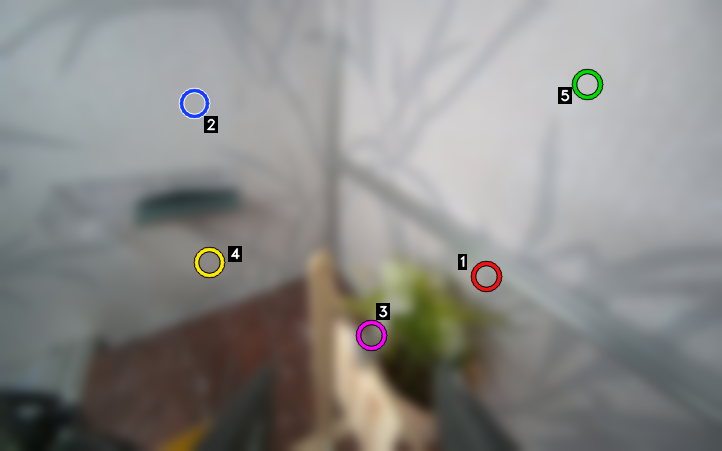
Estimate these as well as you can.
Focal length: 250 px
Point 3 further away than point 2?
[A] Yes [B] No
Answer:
[B]
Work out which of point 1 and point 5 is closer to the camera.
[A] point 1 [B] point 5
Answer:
[B]
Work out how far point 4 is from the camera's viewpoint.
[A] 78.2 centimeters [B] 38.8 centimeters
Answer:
[A]
